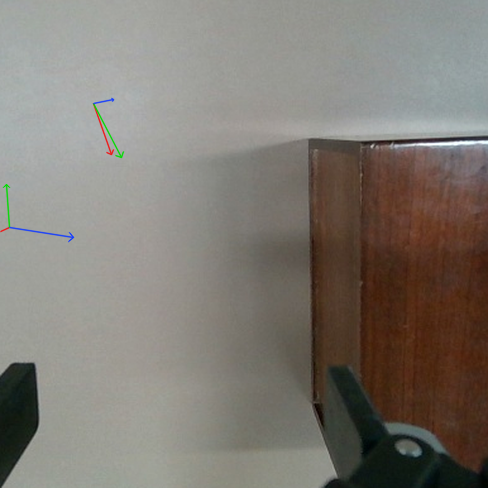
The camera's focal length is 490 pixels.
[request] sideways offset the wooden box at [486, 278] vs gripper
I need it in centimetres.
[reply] 23.2 centimeters right, approximately.
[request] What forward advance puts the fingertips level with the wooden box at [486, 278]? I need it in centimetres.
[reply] It's 22.8 centimeters.
